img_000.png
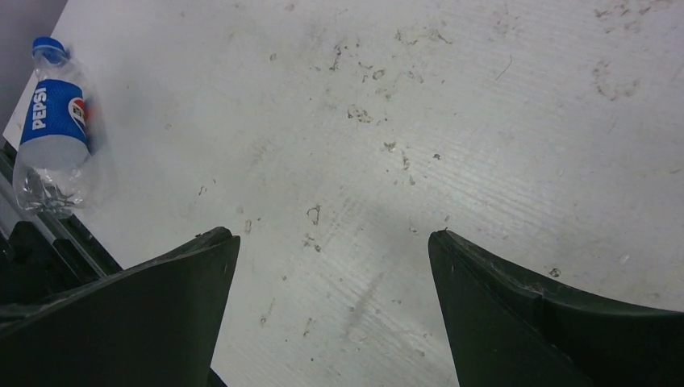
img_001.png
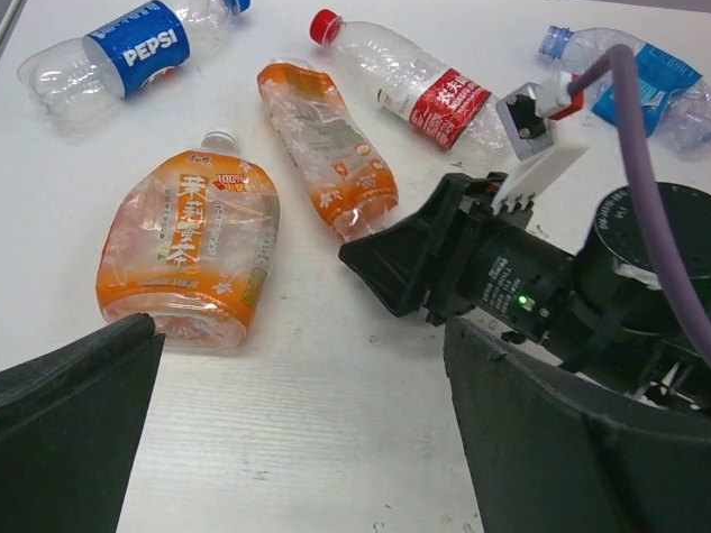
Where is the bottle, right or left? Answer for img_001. Left
